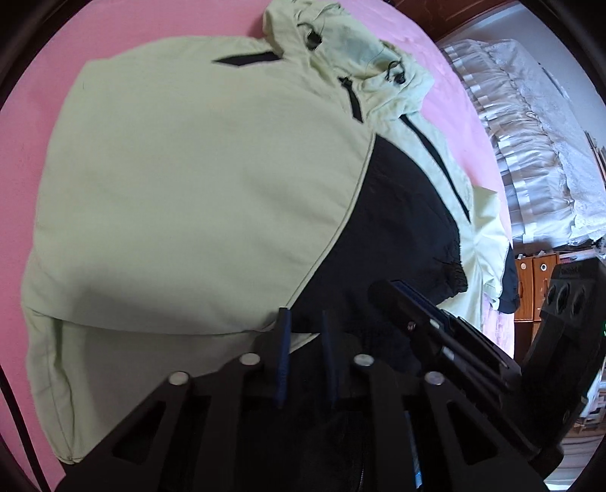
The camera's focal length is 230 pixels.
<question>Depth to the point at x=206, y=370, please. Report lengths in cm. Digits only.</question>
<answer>11.2</answer>
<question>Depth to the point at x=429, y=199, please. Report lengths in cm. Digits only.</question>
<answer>23.2</answer>
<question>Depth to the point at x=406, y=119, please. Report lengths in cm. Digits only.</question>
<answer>24.8</answer>
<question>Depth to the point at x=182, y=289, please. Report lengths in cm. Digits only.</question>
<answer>11.3</answer>
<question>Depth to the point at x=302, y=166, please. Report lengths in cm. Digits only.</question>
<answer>16.0</answer>
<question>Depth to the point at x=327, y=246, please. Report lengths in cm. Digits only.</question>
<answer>16.0</answer>
